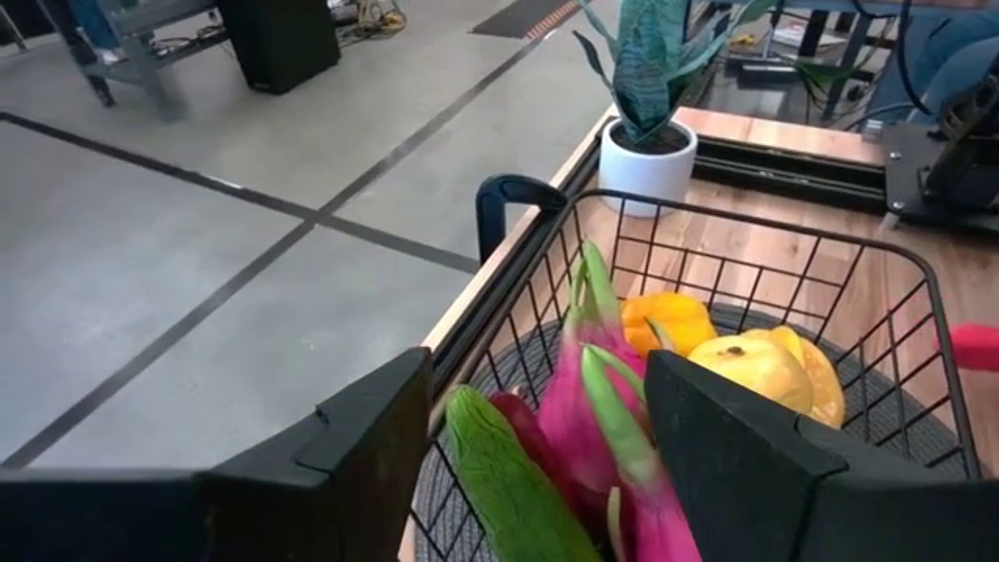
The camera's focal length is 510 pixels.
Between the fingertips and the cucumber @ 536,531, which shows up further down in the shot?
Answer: The cucumber @ 536,531.
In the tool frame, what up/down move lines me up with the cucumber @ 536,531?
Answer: 12.8 centimeters down.
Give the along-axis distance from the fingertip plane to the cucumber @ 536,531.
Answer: 8.1 centimeters.
